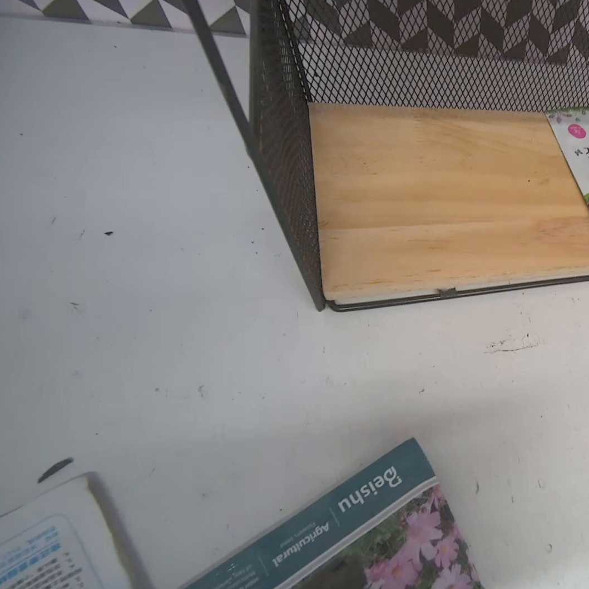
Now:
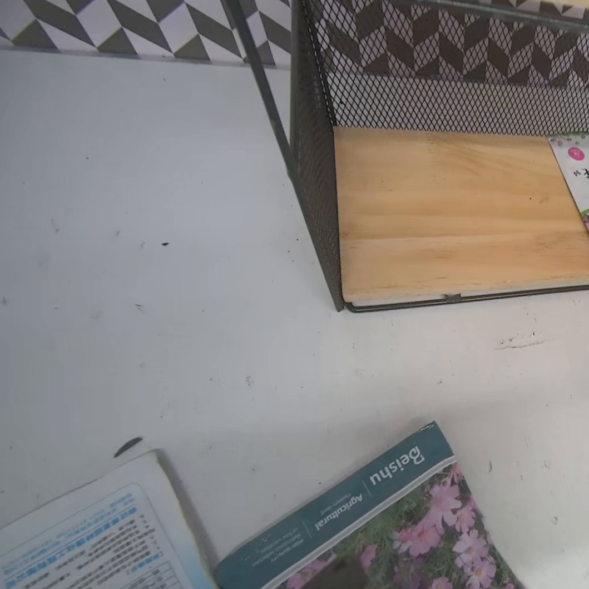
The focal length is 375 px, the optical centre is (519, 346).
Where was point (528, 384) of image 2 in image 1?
[521, 392]
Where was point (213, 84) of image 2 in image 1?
[176, 54]
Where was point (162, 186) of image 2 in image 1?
[109, 167]
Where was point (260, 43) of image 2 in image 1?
[223, 8]
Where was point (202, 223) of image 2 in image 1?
[154, 209]
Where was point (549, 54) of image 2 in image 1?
[548, 27]
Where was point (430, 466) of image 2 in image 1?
[408, 490]
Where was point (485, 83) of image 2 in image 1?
[479, 58]
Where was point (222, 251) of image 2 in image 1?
[176, 241]
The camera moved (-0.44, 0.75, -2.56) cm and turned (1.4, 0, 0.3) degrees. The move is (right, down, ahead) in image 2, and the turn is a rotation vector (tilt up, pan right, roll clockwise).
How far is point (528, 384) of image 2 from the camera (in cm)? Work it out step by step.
Match in image 1: (521, 392)
Lens distortion: small
Corrected for the turn = (521, 392) rotated by (-1.4, 0, -0.3) degrees = (521, 401)
Disparity in y = 401 - 384 = 17 px
Pixels from centre = 401 - 346 = 55 px
Depth = (focal length * move down - pixels from centre * move ahead) / disparity = (375 * 0.75 - 55 * (-2.56)) / 17 = (281.25 - (-140.8)) / 17 = 422.05 / 17 = 24.8 cm
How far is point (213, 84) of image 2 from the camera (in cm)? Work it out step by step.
Match in image 1: (176, 54)
Lens distortion: small, but non-square pixels can throw off triangulation
Depth ~ 30.2 cm
